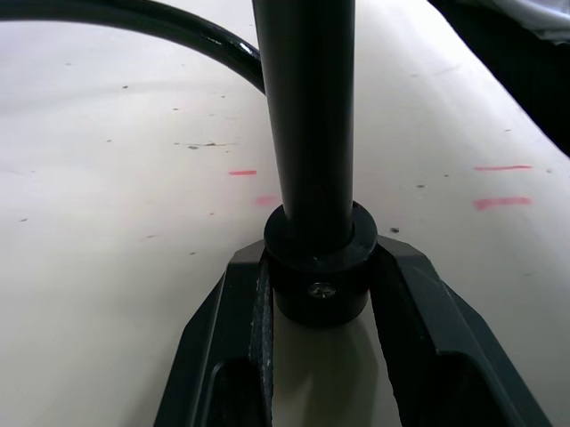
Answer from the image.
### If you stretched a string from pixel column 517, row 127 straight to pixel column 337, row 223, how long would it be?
Estimated: 13.6 centimetres.

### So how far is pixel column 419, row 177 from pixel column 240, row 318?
11.0 centimetres or so.

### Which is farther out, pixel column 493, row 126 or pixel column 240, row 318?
Pixel column 493, row 126 lies farther out.

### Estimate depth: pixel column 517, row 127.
Estimated at 16.4 centimetres.

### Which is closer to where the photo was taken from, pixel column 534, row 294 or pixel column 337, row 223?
Pixel column 337, row 223 is in front.

